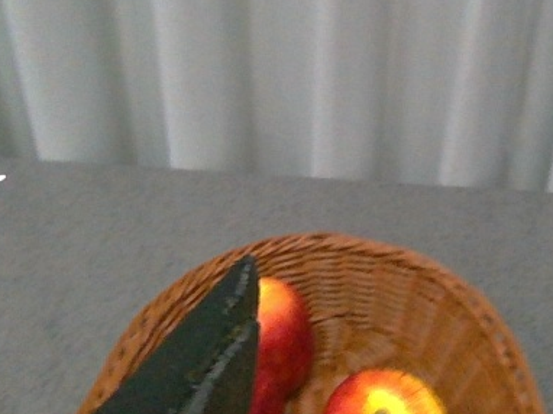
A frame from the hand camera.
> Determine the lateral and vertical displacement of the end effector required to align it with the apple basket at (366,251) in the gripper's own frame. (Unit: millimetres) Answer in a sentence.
The in-plane displacement from the gripper axis to the apple basket at (366,251) amounts to 3 mm right and 204 mm down.
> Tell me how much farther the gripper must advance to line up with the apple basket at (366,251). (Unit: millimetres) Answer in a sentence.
The apple basket at (366,251) lies ahead of the gripper tips, along the gripper axis, by 242 mm.
